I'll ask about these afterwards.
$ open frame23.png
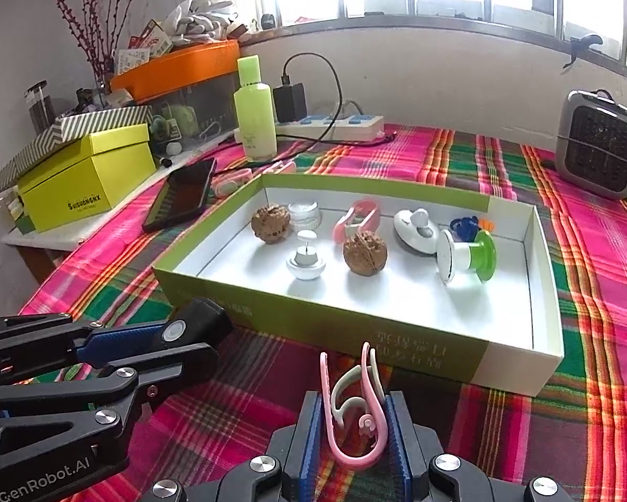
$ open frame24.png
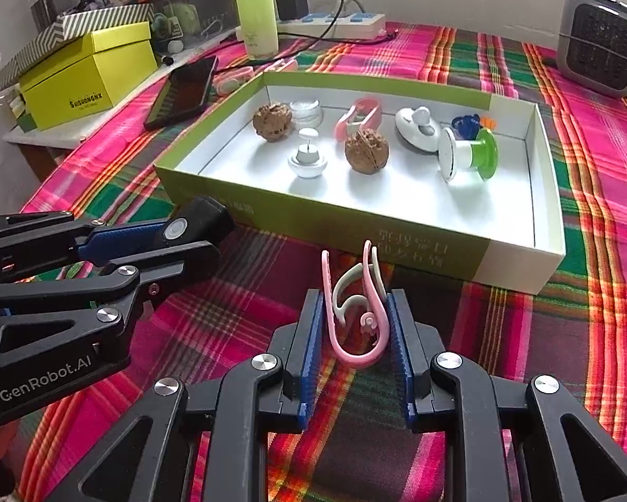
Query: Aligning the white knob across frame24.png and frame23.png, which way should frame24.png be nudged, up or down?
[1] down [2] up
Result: 1
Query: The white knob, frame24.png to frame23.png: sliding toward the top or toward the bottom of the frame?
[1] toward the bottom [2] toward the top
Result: 1
